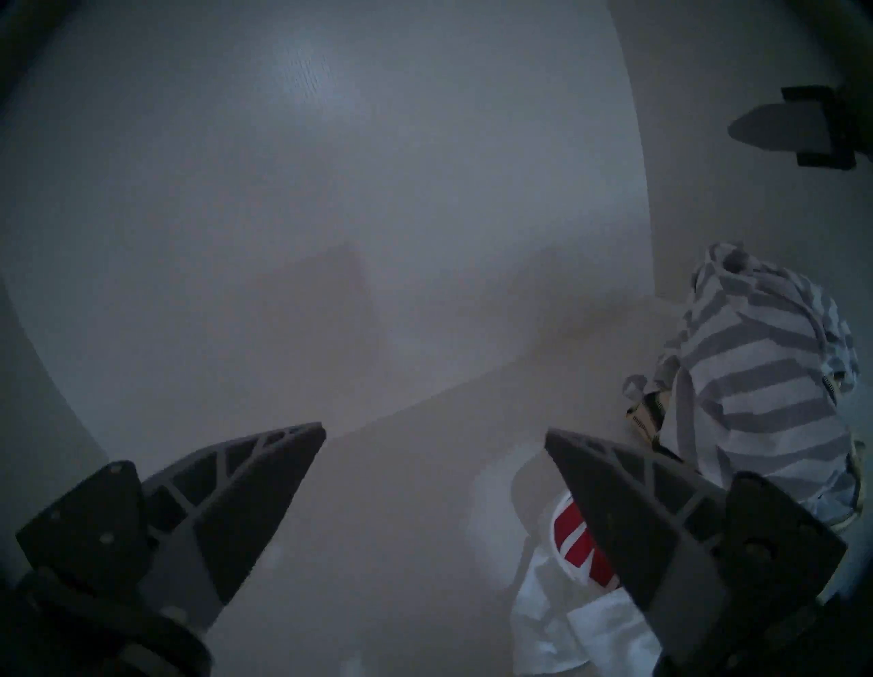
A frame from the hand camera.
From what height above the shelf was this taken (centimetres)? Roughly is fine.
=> Around 30 cm.
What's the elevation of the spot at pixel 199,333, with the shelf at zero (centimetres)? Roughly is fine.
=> Around 23 cm.
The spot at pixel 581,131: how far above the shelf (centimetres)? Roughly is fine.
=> Around 31 cm.
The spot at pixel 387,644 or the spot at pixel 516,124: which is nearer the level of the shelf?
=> The spot at pixel 387,644.
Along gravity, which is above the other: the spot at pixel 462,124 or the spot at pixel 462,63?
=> The spot at pixel 462,63.
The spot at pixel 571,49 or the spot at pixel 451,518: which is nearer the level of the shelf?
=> The spot at pixel 451,518.
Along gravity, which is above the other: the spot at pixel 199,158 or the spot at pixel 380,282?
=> The spot at pixel 199,158.
